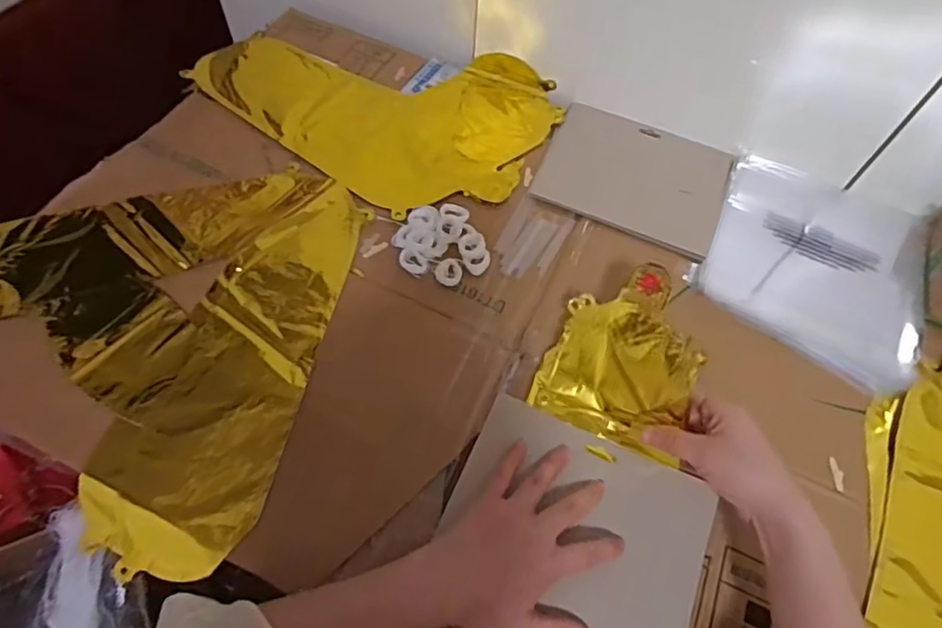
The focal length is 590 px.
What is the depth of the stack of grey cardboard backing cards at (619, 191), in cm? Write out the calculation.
Endpoints: (549, 146), (722, 211)
Real size ≈ 20.5 cm
Apparent size = √((722 − 549)² + (211 − 146)²) = 185 px
Depth = focal length × real size ÷ apparent size = 590 × 20.5 ÷ 185 = 65.4 cm
